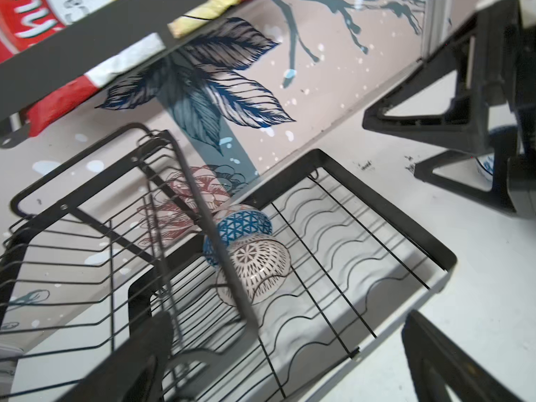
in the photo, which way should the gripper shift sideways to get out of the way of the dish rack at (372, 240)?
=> Left.
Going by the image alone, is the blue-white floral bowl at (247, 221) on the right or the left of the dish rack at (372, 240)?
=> Left.
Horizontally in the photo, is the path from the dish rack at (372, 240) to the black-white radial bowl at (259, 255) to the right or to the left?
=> Left.
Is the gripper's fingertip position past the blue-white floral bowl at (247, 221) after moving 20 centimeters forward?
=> Nope.
